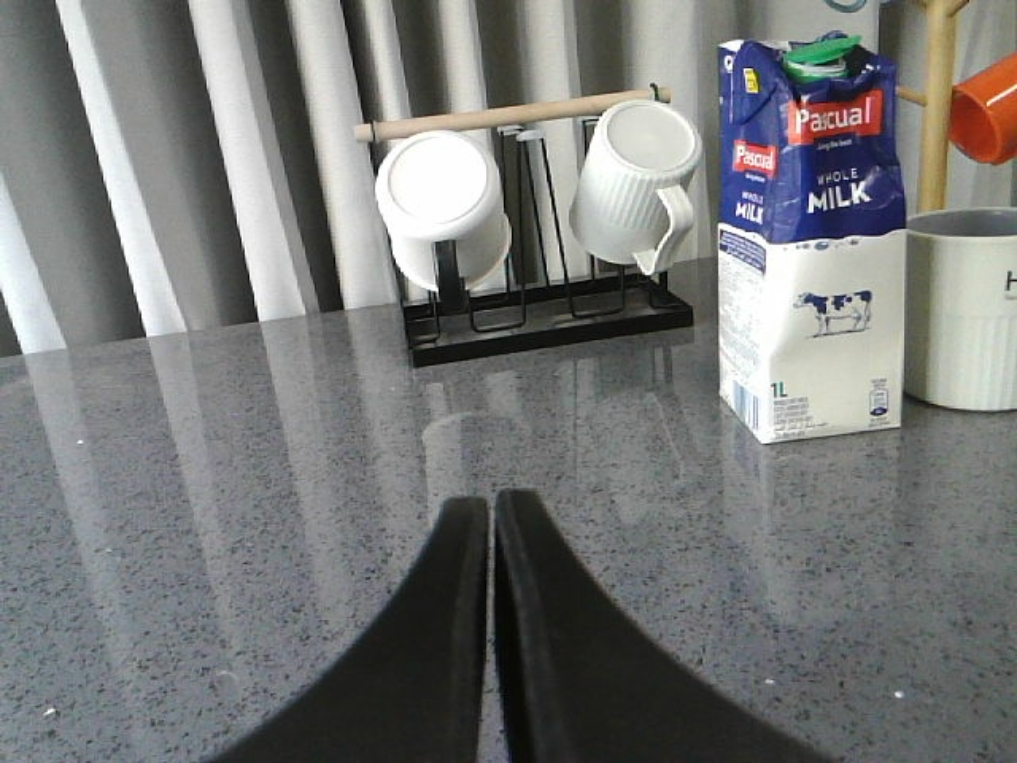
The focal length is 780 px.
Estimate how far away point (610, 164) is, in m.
0.535
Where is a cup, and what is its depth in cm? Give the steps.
Location: (630, 215)
Edges: (614, 263), (667, 105)
Size in pixels = √((667 - 614)² + (263 - 105)²) = 167 px
True size ≈ 11.9 cm
Distance from the camera = focal length × true size / size in pixels = 780 × 11.9 / 167 = 55.6 cm
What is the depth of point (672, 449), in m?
0.430
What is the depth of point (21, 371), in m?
0.715
